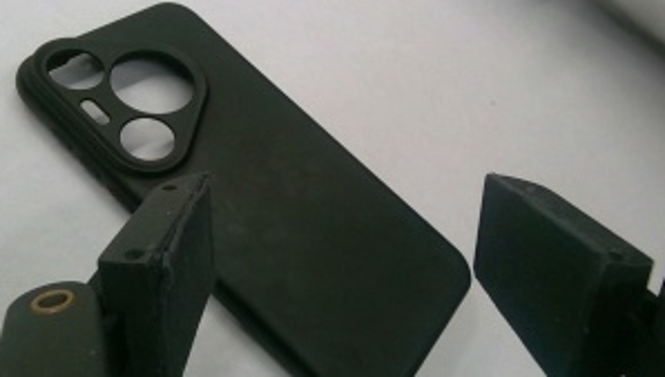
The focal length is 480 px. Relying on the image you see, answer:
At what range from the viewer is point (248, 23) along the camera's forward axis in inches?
8.68

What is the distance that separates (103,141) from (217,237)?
4.7 cm

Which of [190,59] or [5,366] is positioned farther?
[190,59]

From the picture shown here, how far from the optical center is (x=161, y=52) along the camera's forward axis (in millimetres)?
177

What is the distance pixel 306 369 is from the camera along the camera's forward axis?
0.458 feet

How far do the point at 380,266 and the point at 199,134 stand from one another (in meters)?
0.08

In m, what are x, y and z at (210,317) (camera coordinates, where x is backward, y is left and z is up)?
(-0.144, 0.037, -0.040)

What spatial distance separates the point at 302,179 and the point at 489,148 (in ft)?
0.36

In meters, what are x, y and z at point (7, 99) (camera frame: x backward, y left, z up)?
(-0.155, 0.110, 0.030)

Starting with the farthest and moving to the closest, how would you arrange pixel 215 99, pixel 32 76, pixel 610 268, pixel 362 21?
pixel 362 21 > pixel 215 99 > pixel 32 76 > pixel 610 268

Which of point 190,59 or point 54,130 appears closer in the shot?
point 54,130

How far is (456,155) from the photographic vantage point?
0.23 metres

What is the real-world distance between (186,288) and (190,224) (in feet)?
0.04

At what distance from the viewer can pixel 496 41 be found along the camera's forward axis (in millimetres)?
290

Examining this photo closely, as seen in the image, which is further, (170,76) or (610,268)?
(170,76)

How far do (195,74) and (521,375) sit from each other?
0.16 meters

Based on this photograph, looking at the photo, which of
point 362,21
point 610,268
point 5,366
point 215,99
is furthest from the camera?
point 362,21

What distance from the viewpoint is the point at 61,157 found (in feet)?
0.50

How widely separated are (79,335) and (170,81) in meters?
0.14

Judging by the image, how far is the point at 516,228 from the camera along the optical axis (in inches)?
3.80

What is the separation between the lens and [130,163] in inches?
5.82

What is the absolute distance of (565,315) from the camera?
8.1 cm

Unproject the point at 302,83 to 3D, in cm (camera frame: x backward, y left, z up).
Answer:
(-21.3, 1.4, 4.6)
